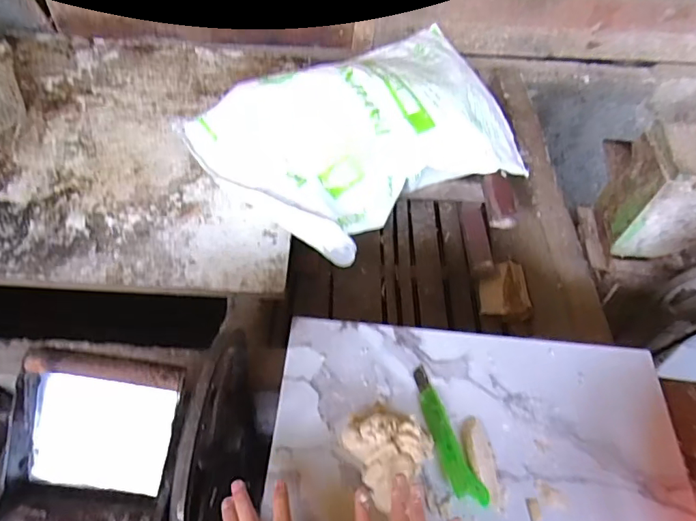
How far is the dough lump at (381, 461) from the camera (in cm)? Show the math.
Edge pixels: (344, 426), (390, 510)
Actual size across the view ≈ 10.9 cm
Size in pixels = √((390 − 344)² + (510 − 426)²) = 96 px
Focal length ≈ 500 px
Distance = focal length × actual size / size in pixels = 500 × 10.9 / 96 = 56.8 cm
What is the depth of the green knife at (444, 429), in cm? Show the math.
Edge pixels: (414, 369), (485, 506)
Actual size across the view ≈ 18.7 cm
Size in pixels = √((485 − 414)² + (506 − 369)²) = 154 px
Distance = focal length × actual size / size in pixels = 500 × 18.7 / 154 = 60.7 cm
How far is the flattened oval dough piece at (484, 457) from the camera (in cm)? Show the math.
Edge pixels: (466, 418), (499, 508)
Actual size across the view ≈ 11.3 cm
Size in pixels = √((499 − 466)² + (508 − 418)²) = 96 px
Distance = focal length × actual size / size in pixels = 500 × 11.3 / 96 = 58.9 cm
